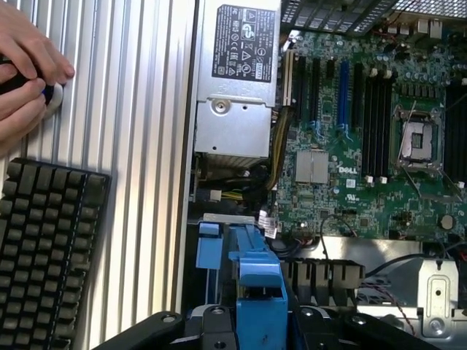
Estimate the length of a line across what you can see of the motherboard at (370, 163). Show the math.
Physical size ≈ 28.9 cm
Endpoints: (368, 238), (376, 33)
Size in the image = √((376 - 368)² + (238 - 33)²) = 205 px
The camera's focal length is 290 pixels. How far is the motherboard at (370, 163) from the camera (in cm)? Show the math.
Depth = focal length · physical size / size in the image = 290 · 28.9 / 205 = 40.9 cm
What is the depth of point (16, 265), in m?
0.344
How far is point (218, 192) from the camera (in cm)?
29.8
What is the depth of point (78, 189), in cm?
35.8
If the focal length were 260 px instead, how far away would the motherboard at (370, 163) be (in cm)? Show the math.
Depth = focal length · physical size / size in the image = 260 · 28.9 / 205 = 36.7 cm
